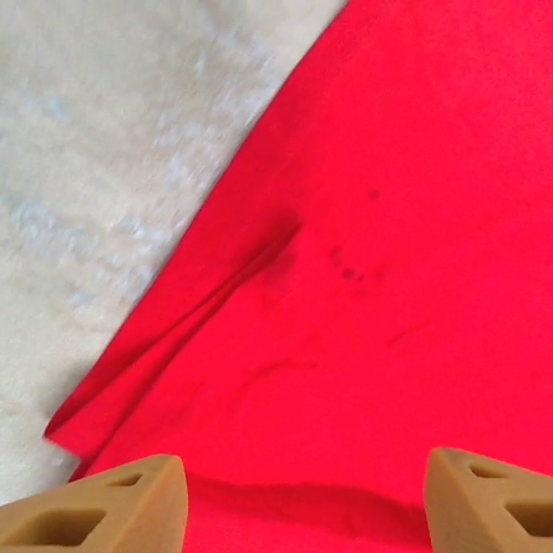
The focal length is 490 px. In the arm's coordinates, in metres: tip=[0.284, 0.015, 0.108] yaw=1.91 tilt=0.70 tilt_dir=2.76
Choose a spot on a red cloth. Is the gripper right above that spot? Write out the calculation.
Red cloth: pixel (442, 249)
Going straight down, the gripper lands at: (176, 401)
Error right in the image ≈ 0.128 m
Error up in the image ≈ 0.064 m
Image right, in the arm's axes = (cos(yaw), sin(yaw)) = (cos(1.91), sin(1.91)) = (-0.333, 0.943)
Image up, in the arm's axes = (-sin(yaw), cos(yaw)) = (-0.943, -0.333)
Move = error right · image right + error up · image up = 0.128 · (-0.333, 0.943) + 0.064 · (-0.943, -0.333) = (-0.103, 0.099) m
Goal = tip + move = (0.284, 0.015) + (-0.103, 0.099) = (0.181, 0.114) m
Distance to move = √((-0.103)² + 0.099²) = 0.143 m
Lined up (within 0.02 m)? 0.143 ≥ 0.02, so no
